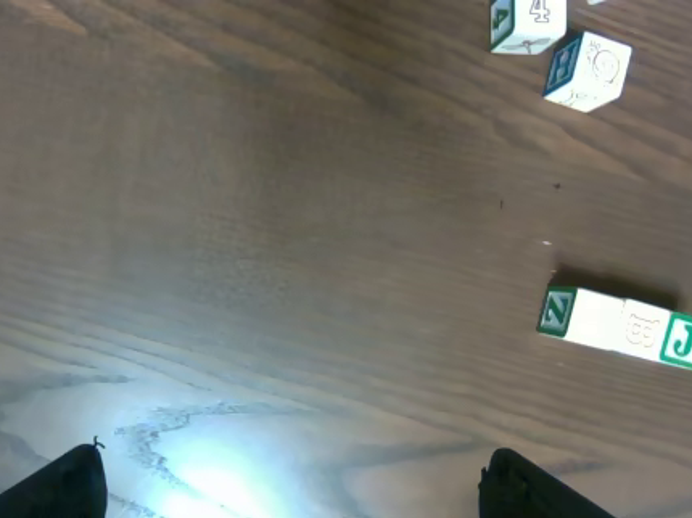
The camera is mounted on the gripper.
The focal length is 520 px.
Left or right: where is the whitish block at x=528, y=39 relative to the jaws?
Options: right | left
right
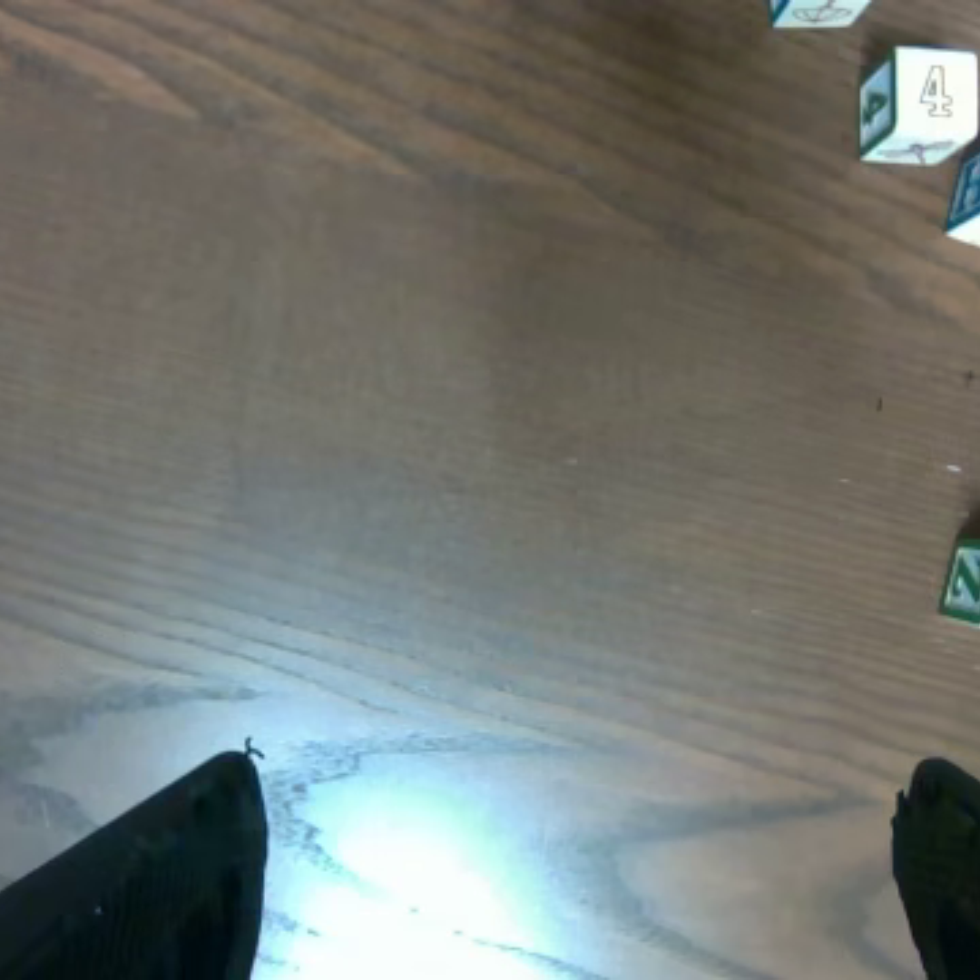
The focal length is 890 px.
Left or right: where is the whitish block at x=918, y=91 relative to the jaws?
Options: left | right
right
